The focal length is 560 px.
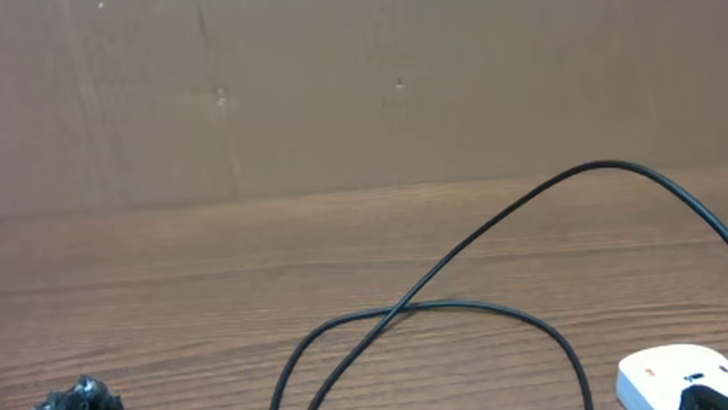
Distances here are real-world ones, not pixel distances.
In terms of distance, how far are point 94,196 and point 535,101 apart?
508 millimetres

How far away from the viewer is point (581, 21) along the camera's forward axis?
0.55 m

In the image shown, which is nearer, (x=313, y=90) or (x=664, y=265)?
(x=664, y=265)

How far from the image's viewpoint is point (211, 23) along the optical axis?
57.9 centimetres

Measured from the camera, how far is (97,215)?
25.73 inches

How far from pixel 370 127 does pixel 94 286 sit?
12.15 inches

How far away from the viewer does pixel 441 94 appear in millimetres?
594

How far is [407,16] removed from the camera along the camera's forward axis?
1.850 feet

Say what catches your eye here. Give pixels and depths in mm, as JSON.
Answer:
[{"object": "brown wall", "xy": [374, 38], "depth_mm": 575}]

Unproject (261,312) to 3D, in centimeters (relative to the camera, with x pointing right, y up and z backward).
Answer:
(-7.8, -8.4, -44.4)

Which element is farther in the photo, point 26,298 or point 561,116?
point 561,116

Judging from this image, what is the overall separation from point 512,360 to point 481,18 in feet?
1.16

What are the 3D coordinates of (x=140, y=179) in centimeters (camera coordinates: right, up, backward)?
(-25.1, 2.9, -65.4)

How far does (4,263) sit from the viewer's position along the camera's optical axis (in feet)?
1.88

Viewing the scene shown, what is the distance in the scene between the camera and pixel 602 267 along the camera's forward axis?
440 mm

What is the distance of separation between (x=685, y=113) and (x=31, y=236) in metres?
0.72

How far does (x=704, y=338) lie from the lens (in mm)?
353

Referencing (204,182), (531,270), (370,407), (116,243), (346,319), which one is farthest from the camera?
(204,182)
